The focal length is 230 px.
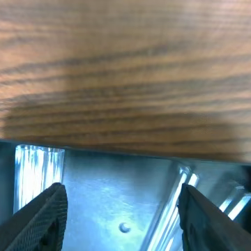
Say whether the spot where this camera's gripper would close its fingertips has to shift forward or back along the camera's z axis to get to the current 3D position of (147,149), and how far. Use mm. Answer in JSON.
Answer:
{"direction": "forward", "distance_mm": 67}

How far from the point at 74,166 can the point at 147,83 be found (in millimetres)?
80

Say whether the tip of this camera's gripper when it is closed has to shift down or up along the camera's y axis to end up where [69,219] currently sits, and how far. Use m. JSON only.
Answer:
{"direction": "down", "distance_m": 0.042}

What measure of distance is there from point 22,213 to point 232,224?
67 millimetres

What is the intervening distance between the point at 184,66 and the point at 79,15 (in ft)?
0.269

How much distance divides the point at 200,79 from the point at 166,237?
0.385ft

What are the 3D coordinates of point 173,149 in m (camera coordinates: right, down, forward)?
(0.035, 0.017, 0.164)

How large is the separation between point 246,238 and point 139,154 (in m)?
0.102

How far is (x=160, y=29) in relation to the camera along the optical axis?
6.26 inches

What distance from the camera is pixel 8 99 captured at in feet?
0.548

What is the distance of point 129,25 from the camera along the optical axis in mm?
160

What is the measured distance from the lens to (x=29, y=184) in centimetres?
16.7

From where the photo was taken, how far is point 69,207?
170 millimetres

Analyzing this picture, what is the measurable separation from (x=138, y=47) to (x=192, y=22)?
41 millimetres

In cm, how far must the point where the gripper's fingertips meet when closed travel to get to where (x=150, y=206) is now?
7.8

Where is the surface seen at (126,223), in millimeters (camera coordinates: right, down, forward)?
(1, 73, 169)

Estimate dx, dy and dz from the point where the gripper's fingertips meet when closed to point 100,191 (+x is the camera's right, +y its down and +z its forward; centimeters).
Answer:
(-1.8, 1.9, 7.0)

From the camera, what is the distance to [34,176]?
167 mm

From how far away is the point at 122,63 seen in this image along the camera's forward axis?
0.530ft

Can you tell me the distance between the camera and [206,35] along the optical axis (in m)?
0.158

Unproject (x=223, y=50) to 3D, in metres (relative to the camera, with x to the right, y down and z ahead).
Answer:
(0.068, -0.052, 0.158)

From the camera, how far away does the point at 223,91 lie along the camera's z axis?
0.160 meters
